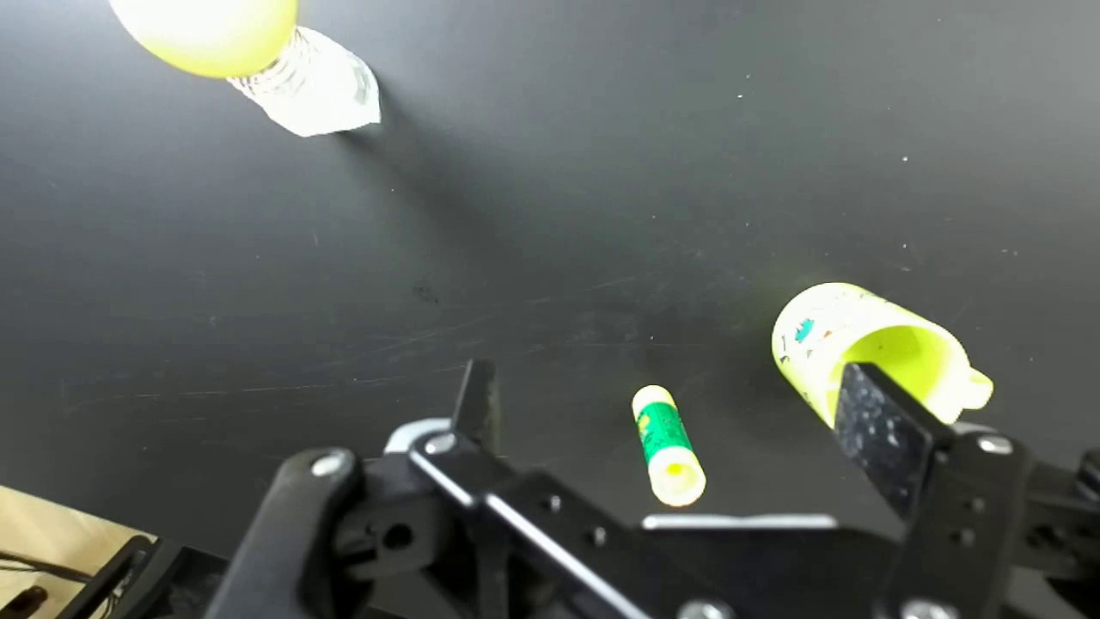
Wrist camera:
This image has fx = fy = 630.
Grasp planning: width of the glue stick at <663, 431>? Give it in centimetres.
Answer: 2.9 cm
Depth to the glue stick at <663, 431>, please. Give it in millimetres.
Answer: 402 mm
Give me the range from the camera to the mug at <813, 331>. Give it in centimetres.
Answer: 40.1 cm
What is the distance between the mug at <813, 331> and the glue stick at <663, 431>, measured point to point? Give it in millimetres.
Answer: 115 mm
